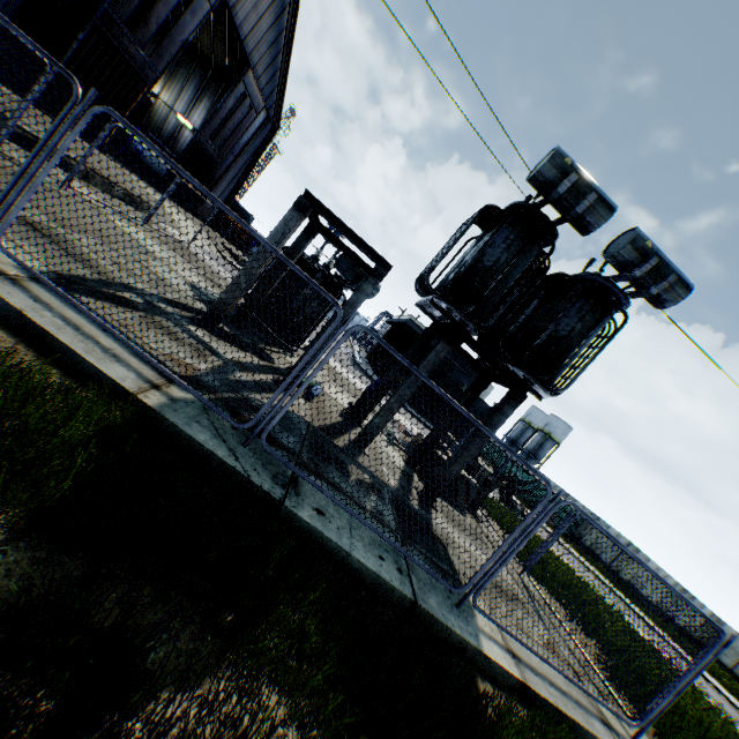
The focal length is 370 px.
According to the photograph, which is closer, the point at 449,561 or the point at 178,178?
the point at 449,561

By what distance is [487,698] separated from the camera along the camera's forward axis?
4168 mm

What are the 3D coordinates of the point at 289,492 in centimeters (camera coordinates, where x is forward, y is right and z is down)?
(455, -99, 151)

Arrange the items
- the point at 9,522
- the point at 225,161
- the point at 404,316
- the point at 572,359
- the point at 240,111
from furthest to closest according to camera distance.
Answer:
the point at 404,316 → the point at 225,161 → the point at 240,111 → the point at 572,359 → the point at 9,522

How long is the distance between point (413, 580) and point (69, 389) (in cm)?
450

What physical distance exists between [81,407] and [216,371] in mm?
2959

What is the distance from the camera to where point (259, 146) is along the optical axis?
33.3 m

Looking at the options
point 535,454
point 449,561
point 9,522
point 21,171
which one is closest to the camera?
point 9,522

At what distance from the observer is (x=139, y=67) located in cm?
1828

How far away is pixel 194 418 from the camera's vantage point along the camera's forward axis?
4426 mm

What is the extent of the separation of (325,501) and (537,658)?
4.20 meters

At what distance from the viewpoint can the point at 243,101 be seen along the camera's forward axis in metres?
26.8

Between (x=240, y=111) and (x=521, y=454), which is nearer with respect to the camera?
(x=240, y=111)

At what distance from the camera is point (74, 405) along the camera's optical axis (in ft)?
10.3

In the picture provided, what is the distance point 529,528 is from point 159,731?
463 cm

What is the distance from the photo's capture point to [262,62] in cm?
2592

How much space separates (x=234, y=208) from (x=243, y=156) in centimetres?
4160

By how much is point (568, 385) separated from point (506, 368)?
146cm

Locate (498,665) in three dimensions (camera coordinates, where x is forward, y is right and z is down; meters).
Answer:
(4.71, 1.64, 3.78)

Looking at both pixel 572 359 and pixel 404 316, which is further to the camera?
pixel 404 316

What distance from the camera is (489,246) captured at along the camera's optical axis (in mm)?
8367

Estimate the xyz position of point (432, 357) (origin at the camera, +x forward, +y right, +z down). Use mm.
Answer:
(8453, 1440, -277)

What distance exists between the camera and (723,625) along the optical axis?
108 feet
